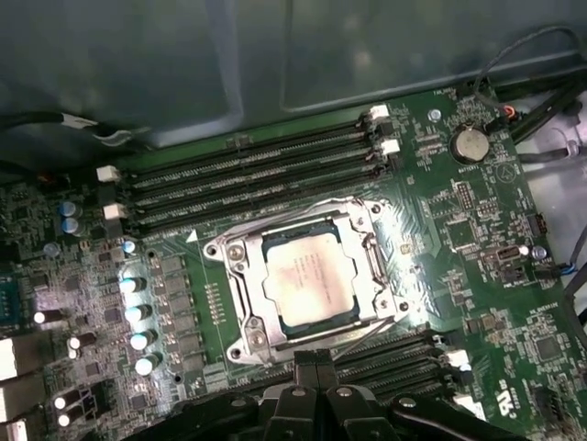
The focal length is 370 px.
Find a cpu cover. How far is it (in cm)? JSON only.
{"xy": [246, 298], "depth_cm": 19.1}
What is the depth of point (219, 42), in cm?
13.6
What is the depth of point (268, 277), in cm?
19.1
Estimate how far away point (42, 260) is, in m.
0.191
